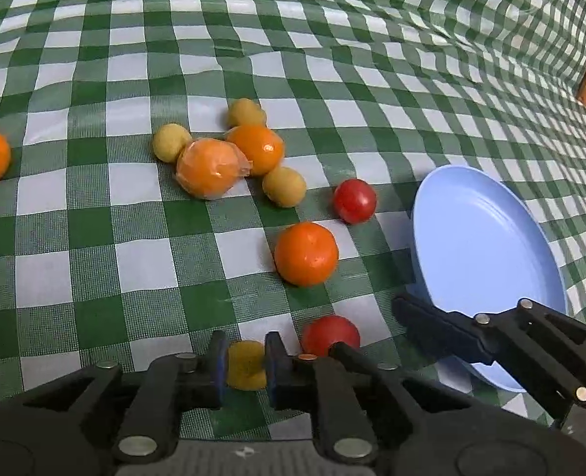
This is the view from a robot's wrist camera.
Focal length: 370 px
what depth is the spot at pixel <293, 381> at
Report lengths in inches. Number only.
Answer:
3.8
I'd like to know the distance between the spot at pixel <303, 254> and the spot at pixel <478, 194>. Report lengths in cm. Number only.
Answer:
21.6
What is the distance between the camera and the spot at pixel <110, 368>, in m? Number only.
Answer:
0.086
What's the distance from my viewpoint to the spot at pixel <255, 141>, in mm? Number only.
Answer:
242
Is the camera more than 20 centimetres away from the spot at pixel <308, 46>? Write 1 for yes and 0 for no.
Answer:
1
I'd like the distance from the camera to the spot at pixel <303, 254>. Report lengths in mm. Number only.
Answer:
209
